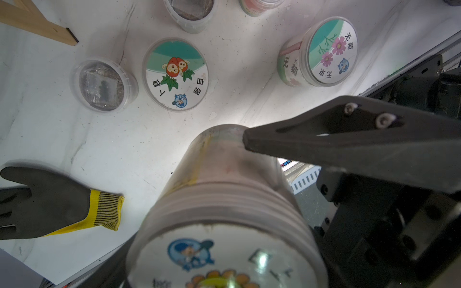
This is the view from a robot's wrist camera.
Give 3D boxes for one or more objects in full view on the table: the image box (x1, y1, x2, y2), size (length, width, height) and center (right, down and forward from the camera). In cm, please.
- plastic jar with lid: [277, 17, 358, 87]; [8.3, 7.9, 8.8]; [12.9, -13.1, 26.6] cm
- open plastic container: [70, 57, 139, 114]; [7.3, 6.5, 6.3]; [-17.2, -8.0, 23.6] cm

